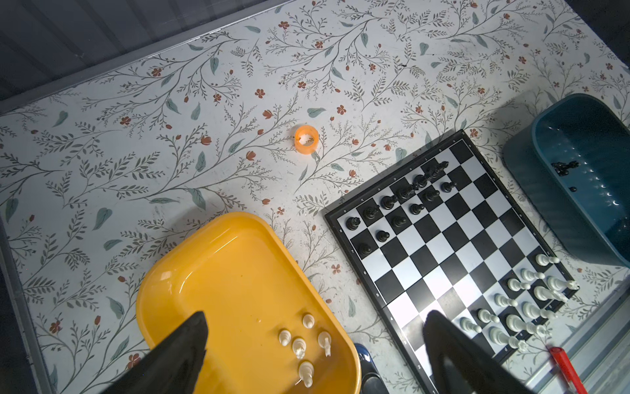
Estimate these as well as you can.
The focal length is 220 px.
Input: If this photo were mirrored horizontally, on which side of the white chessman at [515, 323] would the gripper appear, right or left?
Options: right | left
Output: right
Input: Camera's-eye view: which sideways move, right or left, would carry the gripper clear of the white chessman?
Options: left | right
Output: left
